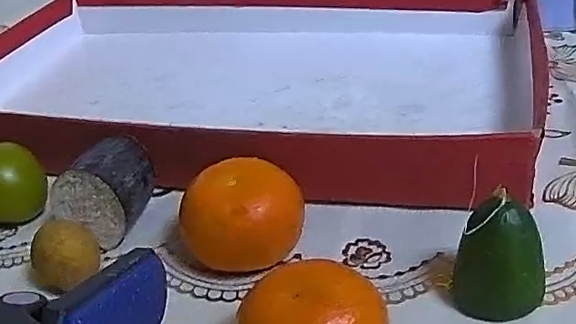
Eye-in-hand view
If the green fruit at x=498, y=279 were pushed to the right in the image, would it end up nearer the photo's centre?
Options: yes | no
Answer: no
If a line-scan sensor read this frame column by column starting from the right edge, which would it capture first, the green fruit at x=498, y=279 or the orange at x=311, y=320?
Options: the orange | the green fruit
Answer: the green fruit
